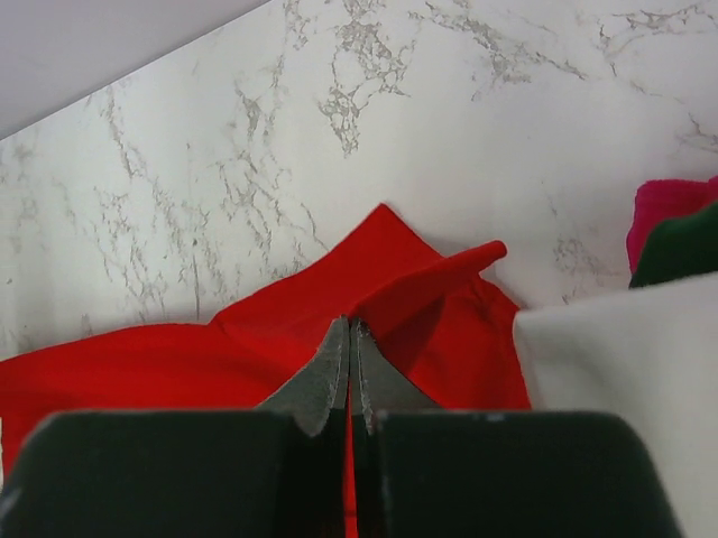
1. So how far away from us is the red cloth at column 147, row 370 in this picture?
roughly 35.1cm
2. I'm wondering how far the red cloth at column 147, row 370 is from the spot at pixel column 467, row 73.
roughly 32.0cm
3. Distance from the spot at pixel column 552, row 215 to the spot at pixel column 587, row 243?
roughly 2.3cm
4. I'd like the distance from the camera to the spot at pixel column 209, row 371.
roughly 32.4cm
5. The spot at pixel column 552, row 215 or the spot at pixel column 206, row 415: which one is farther away from the camera?
the spot at pixel column 552, row 215
